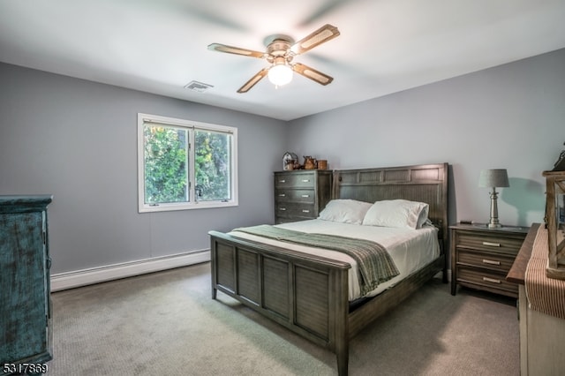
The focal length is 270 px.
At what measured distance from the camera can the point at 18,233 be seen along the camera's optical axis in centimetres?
87

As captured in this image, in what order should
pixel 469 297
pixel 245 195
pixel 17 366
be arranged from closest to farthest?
1. pixel 17 366
2. pixel 469 297
3. pixel 245 195

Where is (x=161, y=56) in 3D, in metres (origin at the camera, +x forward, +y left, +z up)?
(2.76, 1.23, 1.34)

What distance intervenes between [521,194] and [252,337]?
126 inches

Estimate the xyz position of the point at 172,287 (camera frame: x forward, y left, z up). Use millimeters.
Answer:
(3318, 1345, -1216)

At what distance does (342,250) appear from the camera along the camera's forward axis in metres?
2.11

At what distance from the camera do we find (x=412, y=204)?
3340mm

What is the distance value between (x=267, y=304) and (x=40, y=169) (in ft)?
9.87

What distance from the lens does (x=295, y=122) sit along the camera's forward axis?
5.48 metres

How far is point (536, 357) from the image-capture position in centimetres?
110

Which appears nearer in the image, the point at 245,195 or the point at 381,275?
the point at 381,275

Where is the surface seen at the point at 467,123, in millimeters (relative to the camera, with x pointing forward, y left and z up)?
(3340, -2278, 799)

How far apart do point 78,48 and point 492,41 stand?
12.8 feet

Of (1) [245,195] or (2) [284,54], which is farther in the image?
(1) [245,195]

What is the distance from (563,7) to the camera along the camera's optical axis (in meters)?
2.06

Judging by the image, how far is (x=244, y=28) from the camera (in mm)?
2285

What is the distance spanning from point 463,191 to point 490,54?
1537mm

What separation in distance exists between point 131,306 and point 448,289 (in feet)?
11.4

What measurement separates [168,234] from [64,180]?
144 cm

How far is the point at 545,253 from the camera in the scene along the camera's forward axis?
1.38 meters

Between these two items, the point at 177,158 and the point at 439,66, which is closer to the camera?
the point at 439,66

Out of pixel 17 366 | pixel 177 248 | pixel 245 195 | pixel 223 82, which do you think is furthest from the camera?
pixel 245 195

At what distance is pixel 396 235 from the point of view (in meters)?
2.72
